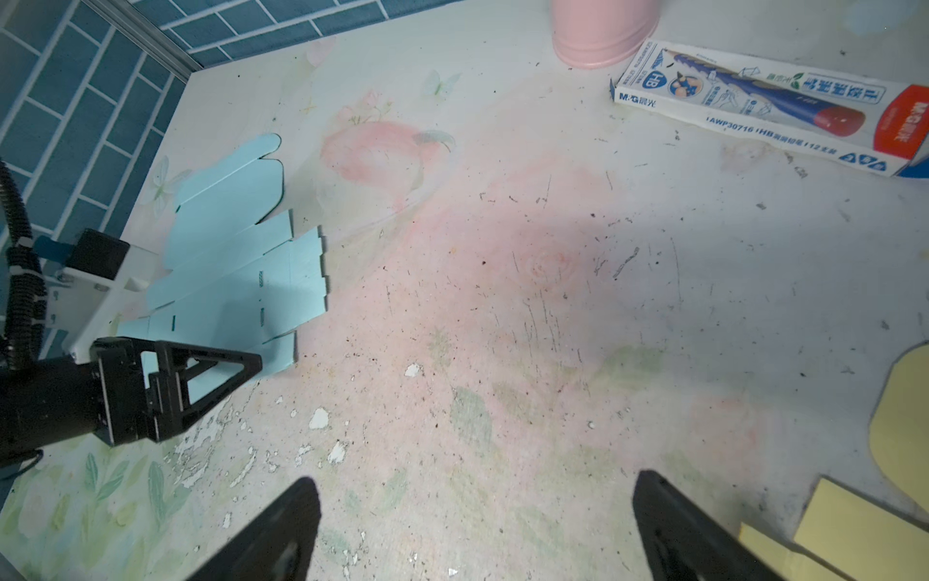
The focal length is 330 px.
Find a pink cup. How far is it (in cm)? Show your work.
Position in the image: (603, 35)
Edge pixels: (553, 34), (650, 34)
Size in pixels = 650 - 553 = 97 px
True size: about 8.1 cm
Distance = focal length * true size / size in pixels = 330 * 8.1 / 97 = 27.6 cm
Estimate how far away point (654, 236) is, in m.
0.243
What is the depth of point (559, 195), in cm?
27.7
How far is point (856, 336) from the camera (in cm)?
19.0
